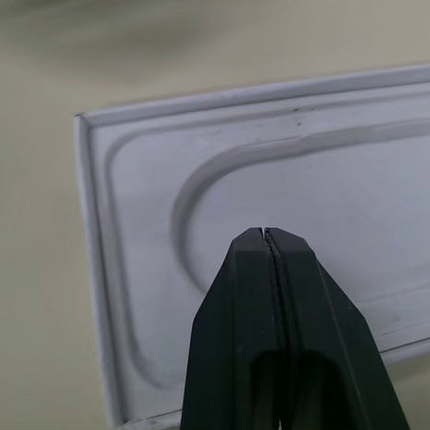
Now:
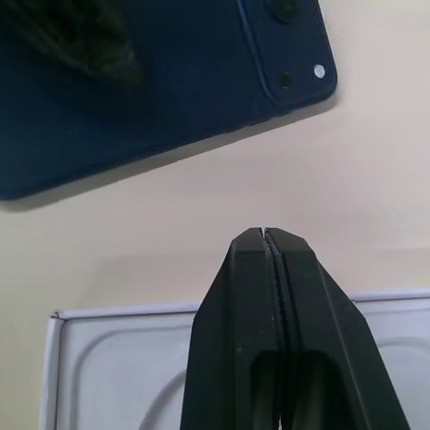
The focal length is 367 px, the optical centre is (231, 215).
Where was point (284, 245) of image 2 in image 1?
on the gripper
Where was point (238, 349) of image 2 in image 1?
on the gripper
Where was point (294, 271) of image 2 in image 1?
on the gripper
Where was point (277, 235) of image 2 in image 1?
on the gripper
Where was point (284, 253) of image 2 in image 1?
on the gripper
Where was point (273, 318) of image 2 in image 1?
on the gripper
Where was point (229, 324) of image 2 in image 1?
on the gripper
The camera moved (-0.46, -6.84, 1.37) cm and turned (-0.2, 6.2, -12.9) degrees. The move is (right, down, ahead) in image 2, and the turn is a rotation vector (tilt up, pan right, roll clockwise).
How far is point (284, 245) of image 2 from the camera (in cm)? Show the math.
Match in image 1: it moves with the camera, so can't triangulate
Depth ≈ 7.9 cm
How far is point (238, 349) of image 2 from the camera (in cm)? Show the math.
Match in image 1: it moves with the camera, so can't triangulate
Depth ≈ 5.6 cm
